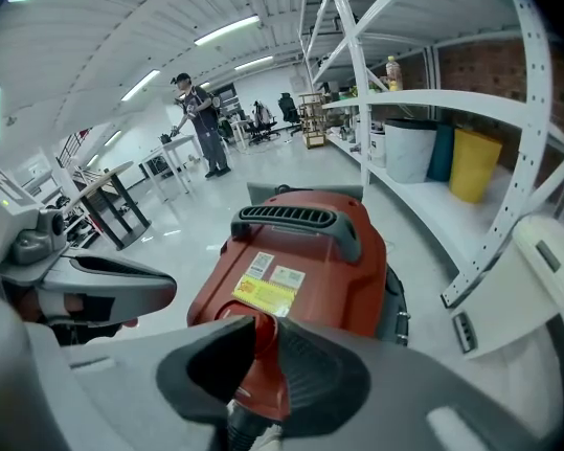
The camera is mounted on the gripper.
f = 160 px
camera-to-vacuum cleaner at (296, 269) distance: 0.143 meters
further back: pixel (267, 230) or pixel (313, 284): Pixel (267, 230)
pixel (299, 162) camera range: 1.857 meters
distance camera to pixel (365, 269): 0.133 meters
front-most of pixel (361, 156), pixel (261, 308): Pixel (261, 308)
measured depth of pixel (298, 194): 0.238 meters
